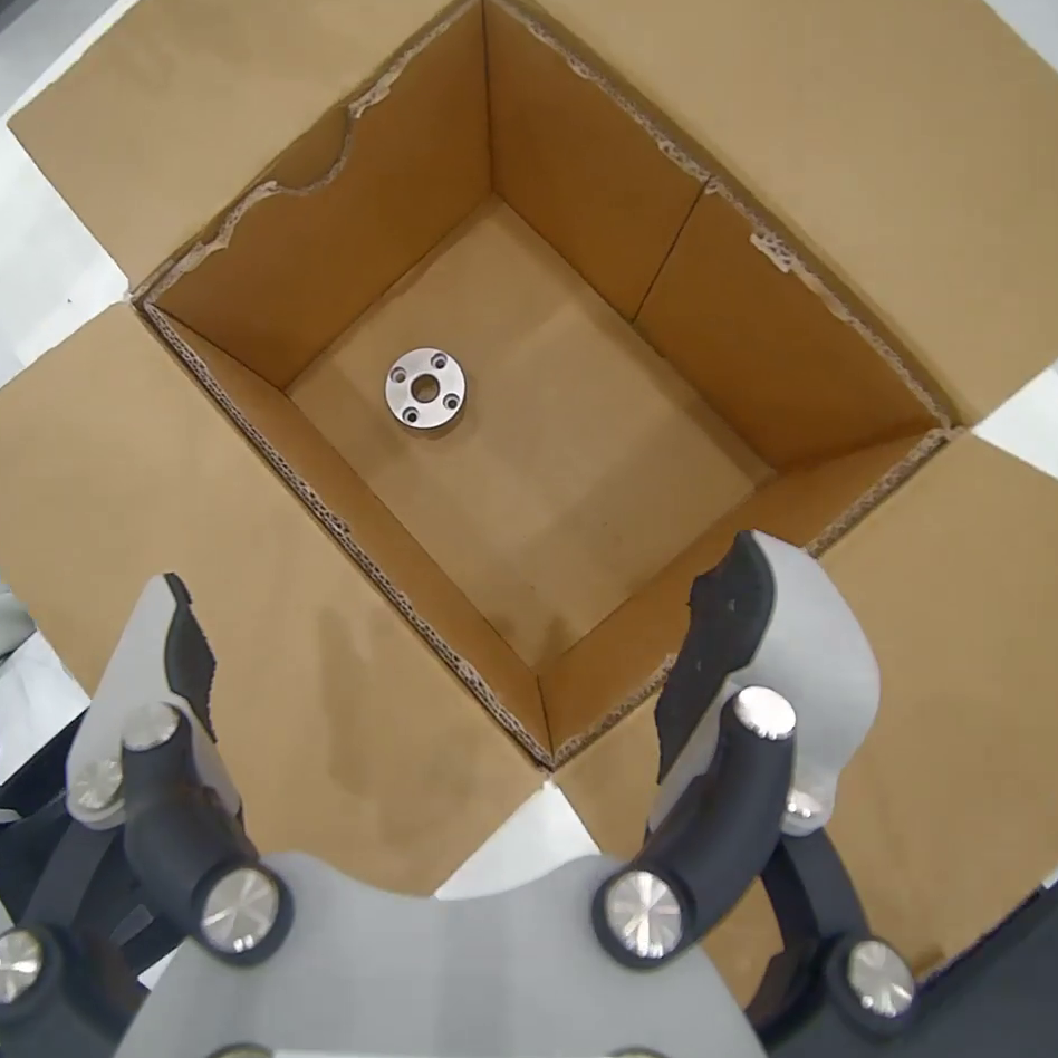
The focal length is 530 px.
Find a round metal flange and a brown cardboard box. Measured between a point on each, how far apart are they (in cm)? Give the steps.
Round metal flange: pixel (425, 387), depth ≈ 38.1 cm
Brown cardboard box: pixel (733, 248), depth ≈ 24.1 cm
Difference in the image plane ≈ 15.8 cm
Depth difference = 38.1 − 24.1 = 14.0 cm
Distance = √(difference in the image plane² + depth difference²) = √(15.8² + 14.0²) = 21.1 cm
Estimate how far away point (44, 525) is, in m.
0.229
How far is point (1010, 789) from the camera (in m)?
0.155
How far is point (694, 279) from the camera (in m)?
0.282
